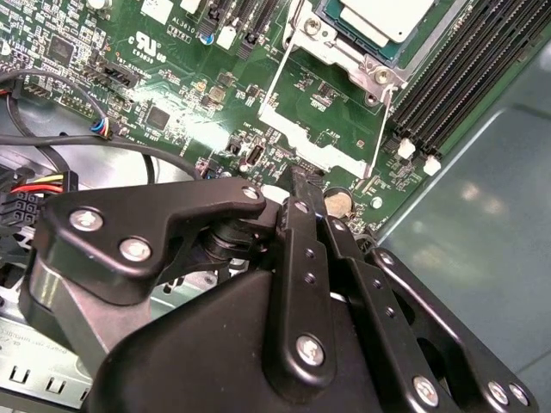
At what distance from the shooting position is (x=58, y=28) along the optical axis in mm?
174

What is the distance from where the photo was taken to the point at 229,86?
19.0 centimetres

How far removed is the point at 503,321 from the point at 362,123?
0.123 meters

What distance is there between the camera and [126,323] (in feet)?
0.215

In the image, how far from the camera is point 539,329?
4.95 inches

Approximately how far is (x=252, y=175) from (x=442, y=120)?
0.392 feet

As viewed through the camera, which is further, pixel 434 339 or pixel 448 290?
pixel 448 290

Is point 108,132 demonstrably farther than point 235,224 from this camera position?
Yes

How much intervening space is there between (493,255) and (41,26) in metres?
0.250

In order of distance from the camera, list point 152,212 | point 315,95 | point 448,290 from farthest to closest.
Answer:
point 315,95, point 448,290, point 152,212

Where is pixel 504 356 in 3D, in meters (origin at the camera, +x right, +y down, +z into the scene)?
(0.090, 0.060, 0.132)

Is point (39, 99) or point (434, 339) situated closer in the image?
point (434, 339)

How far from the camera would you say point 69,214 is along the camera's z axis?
0.068 metres

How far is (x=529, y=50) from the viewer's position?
0.184 m

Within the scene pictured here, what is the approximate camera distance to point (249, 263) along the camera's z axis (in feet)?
0.383

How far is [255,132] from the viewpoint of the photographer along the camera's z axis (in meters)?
0.204

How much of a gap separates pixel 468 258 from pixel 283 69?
0.138 m

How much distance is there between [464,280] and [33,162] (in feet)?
0.876

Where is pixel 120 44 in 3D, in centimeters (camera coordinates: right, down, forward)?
(-8.1, -8.5, 17.8)

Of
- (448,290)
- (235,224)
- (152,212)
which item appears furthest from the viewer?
(448,290)

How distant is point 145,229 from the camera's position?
0.075m

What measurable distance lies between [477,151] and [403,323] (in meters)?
0.152

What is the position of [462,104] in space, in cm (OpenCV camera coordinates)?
(10.9, -5.8, 19.6)
